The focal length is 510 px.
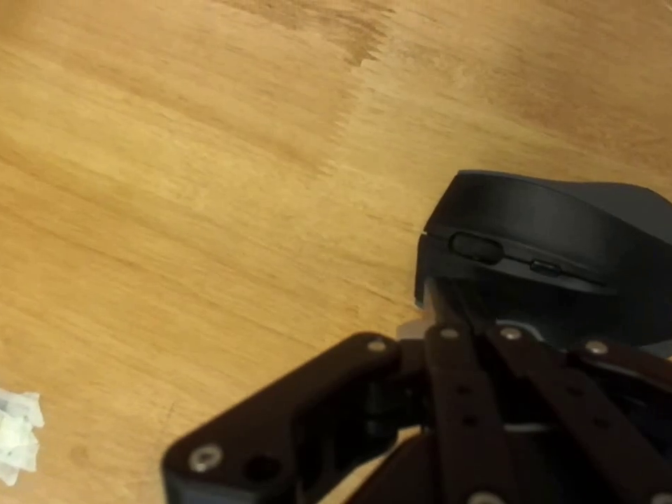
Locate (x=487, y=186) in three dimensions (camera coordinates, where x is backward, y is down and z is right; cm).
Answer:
(-17.1, -2.2, 5.1)

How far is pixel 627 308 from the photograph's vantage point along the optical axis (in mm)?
161

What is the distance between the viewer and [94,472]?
228 millimetres

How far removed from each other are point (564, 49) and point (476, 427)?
162 millimetres

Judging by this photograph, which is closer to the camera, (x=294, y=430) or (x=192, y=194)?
(x=294, y=430)

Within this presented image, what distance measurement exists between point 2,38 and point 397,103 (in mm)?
173

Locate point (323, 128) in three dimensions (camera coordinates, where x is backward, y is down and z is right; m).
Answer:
(-0.207, -0.050, -0.005)

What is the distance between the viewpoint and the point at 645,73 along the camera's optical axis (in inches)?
7.36

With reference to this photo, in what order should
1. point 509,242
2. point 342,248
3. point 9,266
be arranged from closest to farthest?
point 509,242
point 342,248
point 9,266

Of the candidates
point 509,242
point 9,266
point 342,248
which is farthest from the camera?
point 9,266

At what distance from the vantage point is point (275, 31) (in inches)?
8.21

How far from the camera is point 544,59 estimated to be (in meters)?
0.193

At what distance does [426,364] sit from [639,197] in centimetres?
11.3

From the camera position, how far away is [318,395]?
0.102 meters

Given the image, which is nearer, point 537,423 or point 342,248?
point 537,423

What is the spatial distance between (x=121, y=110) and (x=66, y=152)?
0.031 m

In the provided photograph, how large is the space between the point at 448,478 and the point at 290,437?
3.2 cm

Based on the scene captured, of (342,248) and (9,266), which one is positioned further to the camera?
(9,266)

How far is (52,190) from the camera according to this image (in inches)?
8.92

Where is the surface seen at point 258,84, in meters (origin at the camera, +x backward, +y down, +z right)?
(-0.210, -0.068, -0.031)

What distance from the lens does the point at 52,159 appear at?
0.226 m

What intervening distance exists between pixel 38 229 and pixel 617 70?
0.245m

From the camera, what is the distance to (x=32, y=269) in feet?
0.753
